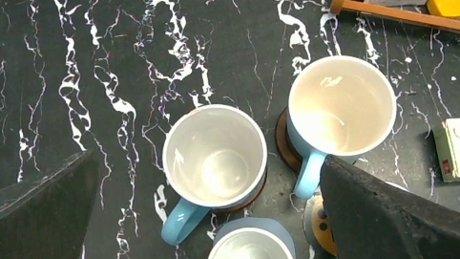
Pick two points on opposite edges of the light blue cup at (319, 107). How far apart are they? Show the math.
Actual size ~ 7.7 cm
Edges: (297, 78), (357, 157)
Size in pixels = sqrt((357 - 297)**2 + (157 - 78)**2) = 99 px
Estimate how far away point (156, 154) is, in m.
0.41
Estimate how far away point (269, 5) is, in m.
0.45
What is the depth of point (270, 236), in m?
0.29
